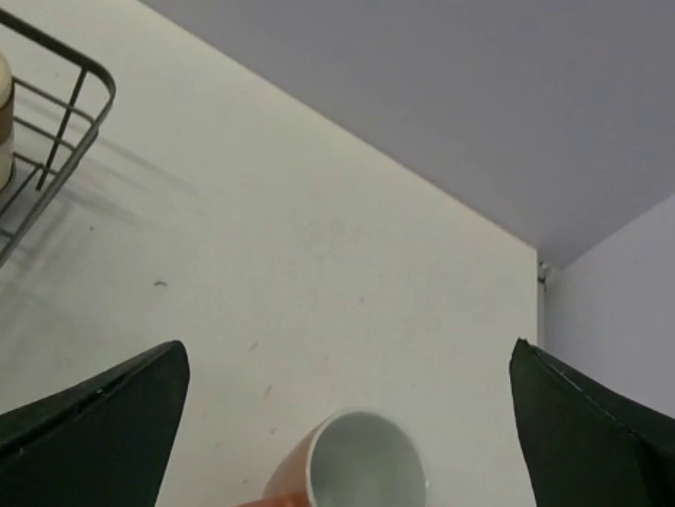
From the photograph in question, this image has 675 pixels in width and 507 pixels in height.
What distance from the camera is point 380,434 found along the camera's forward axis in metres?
0.34

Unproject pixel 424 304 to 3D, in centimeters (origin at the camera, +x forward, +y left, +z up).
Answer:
(55.0, -8.5, -5.0)

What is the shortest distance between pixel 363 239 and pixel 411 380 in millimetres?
147

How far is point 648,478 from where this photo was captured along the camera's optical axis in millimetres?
73

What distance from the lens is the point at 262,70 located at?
60.7 cm

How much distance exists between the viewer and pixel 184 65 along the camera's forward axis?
0.56 m

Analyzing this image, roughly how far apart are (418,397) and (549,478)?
0.38 m

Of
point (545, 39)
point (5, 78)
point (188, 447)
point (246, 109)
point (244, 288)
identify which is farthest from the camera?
point (246, 109)

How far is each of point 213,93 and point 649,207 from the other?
0.48 m

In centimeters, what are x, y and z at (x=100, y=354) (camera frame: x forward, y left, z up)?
(37.9, 15.7, -6.7)

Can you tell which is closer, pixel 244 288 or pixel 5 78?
pixel 5 78

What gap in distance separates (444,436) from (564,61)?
1.176 feet

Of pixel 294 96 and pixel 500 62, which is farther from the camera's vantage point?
pixel 294 96

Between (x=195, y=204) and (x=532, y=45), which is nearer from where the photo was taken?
(x=195, y=204)

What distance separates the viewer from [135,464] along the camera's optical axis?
118 millimetres

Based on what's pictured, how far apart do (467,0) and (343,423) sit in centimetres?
38.3

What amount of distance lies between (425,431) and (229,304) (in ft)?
0.64

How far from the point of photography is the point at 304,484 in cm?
29.3

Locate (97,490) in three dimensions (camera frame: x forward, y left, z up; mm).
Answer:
(103, 44, -43)

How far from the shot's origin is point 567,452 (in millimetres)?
103

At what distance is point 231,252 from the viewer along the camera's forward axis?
474 millimetres

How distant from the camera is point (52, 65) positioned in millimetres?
489

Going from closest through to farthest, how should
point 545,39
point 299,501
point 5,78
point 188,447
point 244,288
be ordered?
1. point 299,501
2. point 5,78
3. point 188,447
4. point 244,288
5. point 545,39
